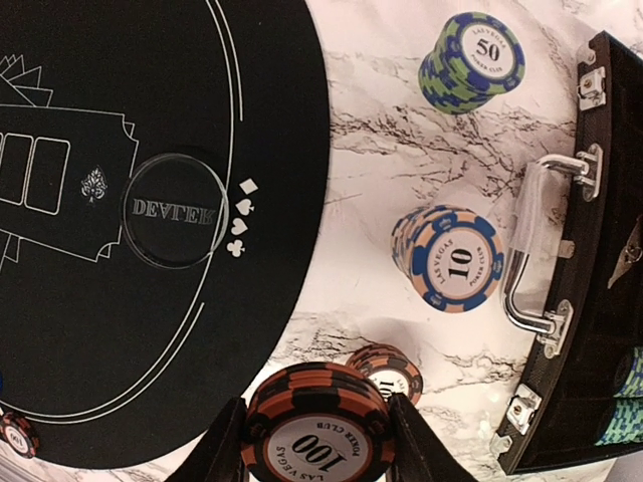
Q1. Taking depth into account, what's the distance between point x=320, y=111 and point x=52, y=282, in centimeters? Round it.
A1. About 19 centimeters apart.

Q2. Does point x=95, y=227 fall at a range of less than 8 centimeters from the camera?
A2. No.

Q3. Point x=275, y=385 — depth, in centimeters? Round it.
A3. Its depth is about 8 centimeters.

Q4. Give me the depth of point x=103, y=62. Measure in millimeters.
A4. I'd estimate 165 millimeters.

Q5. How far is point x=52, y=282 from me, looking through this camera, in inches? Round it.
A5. It's roughly 7 inches from the lens.

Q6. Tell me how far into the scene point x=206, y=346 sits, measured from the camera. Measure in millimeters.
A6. I'd estimate 181 millimeters.

